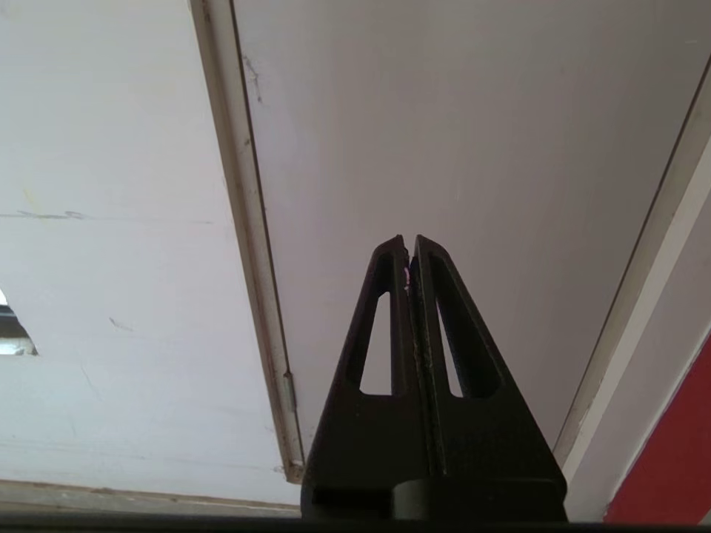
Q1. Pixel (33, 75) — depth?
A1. Maybe 55.4 cm.

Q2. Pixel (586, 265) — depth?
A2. Maybe 66.7 cm.

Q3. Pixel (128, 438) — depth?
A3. Maybe 99.4 cm.

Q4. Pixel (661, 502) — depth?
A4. Maybe 75.8 cm.

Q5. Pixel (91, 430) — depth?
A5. Maybe 99.3 cm.

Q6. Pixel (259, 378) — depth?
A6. Maybe 83.8 cm.

